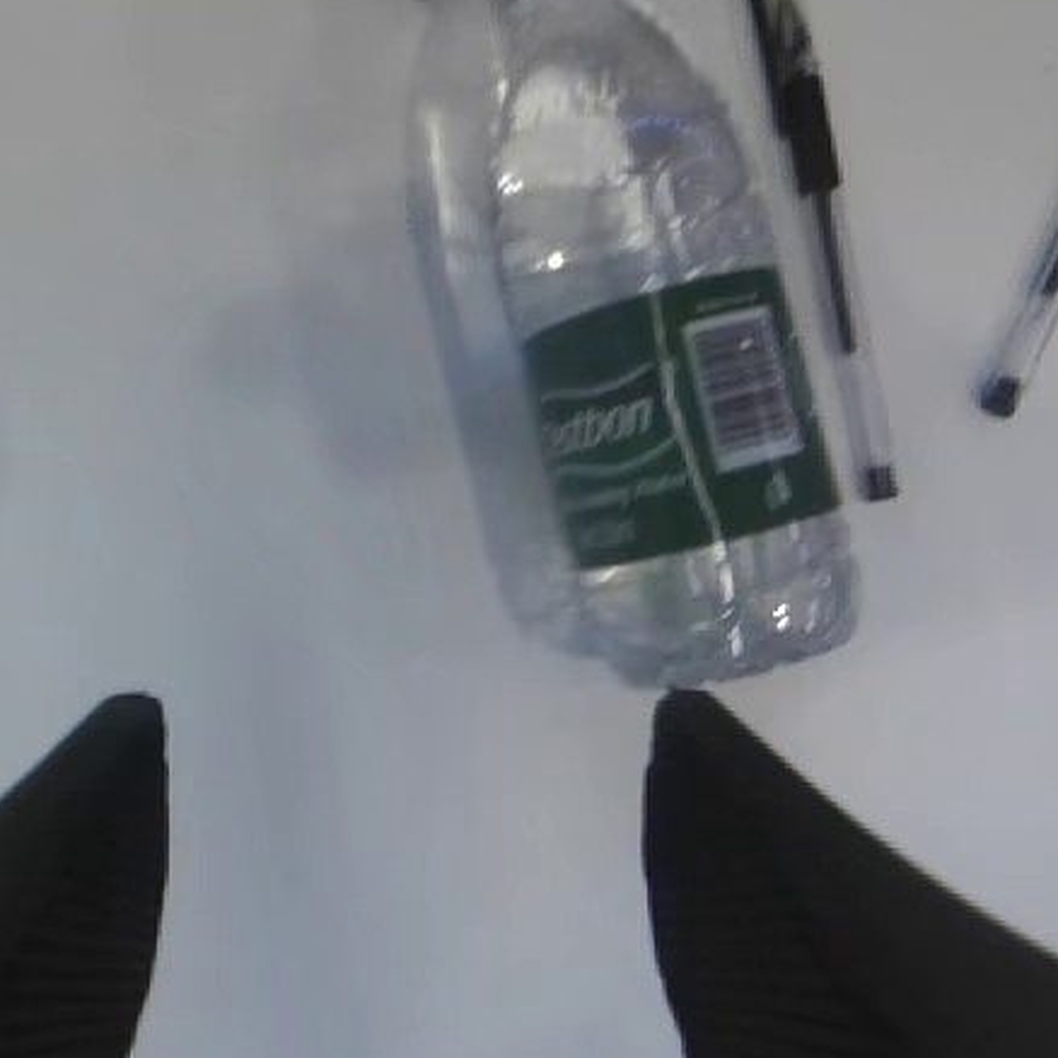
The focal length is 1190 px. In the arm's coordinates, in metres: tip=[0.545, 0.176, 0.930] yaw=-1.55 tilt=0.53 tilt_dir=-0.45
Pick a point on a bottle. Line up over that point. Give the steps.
Bottle: at (711, 571)
Where the gripper would land: (225, 669)
Offset right in the picture ~ 0.093 m
Offset up in the picture ~ 0.022 m
Picture right, in the arm's axes = (cos(yaw), sin(yaw)) = (cos(-1.55), sin(-1.55)) = (0.021, -1.000)
Picture up, in the arm's axes = (-sin(yaw), cos(yaw)) = (1.000, 0.021)
Move = offset right * picture right + offset up * picture up = 0.093 * (0.021, -1.000) + 0.022 * (1.000, 0.021) = (0.024, -0.093) m
Target = tip + move = (0.545, 0.176) + (0.024, -0.093) = (0.569, 0.083) m
Distance to move = sqrt(0.024**2 + (-0.093)**2) = 0.096 m
Lined up already (within 0.02 m)? 0.096 >= 0.02, so no
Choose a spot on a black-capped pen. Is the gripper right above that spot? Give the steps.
Black-capped pen: at (791, 68)
Where the gripper would land: (225, 669)
Offset right in the picture ~ 0.146 m
Offset up in the picture ~ 0.156 m
Picture right, in the arm's axes = (cos(yaw), sin(yaw)) = (cos(-1.55), sin(-1.55)) = (0.021, -1.000)
Picture up, in the arm's axes = (-sin(yaw), cos(yaw)) = (1.000, 0.021)
Move = offset right * picture right + offset up * picture up = 0.146 * (0.021, -1.000) + 0.156 * (1.000, 0.021) = (0.159, -0.143) m
Target = tip + move = (0.545, 0.176) + (0.159, -0.143) = (0.704, 0.033) m
Distance to move = sqrt(0.159**2 + (-0.143)**2) = 0.214 m
Lined up (within 0.02 m)? 0.214 >= 0.02, so no
